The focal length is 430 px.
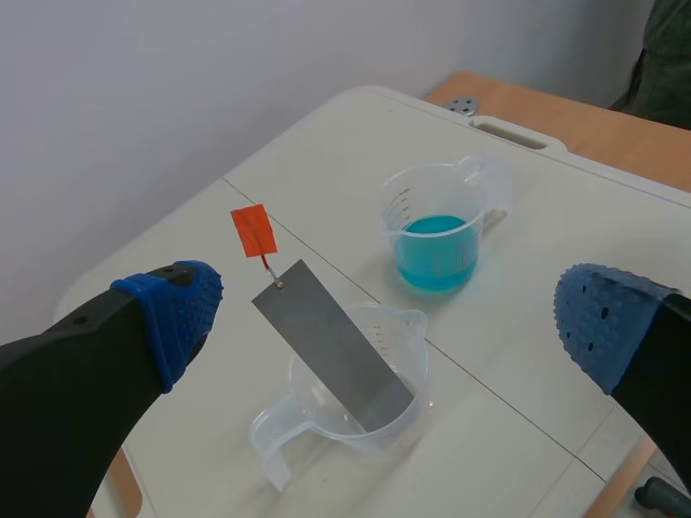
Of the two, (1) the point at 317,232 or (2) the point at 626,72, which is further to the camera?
(2) the point at 626,72

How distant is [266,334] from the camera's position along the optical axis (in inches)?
16.47

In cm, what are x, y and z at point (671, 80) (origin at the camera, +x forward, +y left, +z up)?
(105.7, -80.9, 47.1)

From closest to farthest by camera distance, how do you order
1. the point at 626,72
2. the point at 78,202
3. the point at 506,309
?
1. the point at 506,309
2. the point at 78,202
3. the point at 626,72

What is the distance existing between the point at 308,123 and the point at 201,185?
23.5cm

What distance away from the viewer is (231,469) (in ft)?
1.121

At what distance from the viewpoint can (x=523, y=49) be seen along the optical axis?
45.07 inches

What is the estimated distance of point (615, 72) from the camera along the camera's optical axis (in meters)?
1.621

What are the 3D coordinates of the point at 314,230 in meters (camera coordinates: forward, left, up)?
(0.492, 0.040, 0.043)

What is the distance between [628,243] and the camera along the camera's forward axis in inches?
14.83

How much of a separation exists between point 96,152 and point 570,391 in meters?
0.661

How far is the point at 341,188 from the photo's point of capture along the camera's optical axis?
52.4 centimetres

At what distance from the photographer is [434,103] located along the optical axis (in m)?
0.967

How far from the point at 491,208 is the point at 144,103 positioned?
51.8 cm

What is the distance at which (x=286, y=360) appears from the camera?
0.393 metres

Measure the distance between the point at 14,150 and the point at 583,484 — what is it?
2.340ft

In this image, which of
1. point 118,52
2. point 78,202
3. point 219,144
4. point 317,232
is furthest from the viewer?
point 219,144

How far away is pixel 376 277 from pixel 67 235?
0.504m

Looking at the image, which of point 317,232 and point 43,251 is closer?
point 317,232

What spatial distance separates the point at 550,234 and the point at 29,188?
659 millimetres

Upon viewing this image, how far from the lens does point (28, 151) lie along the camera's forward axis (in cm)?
55.7

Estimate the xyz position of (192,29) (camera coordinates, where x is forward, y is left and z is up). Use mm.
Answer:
(615, 229, 349)
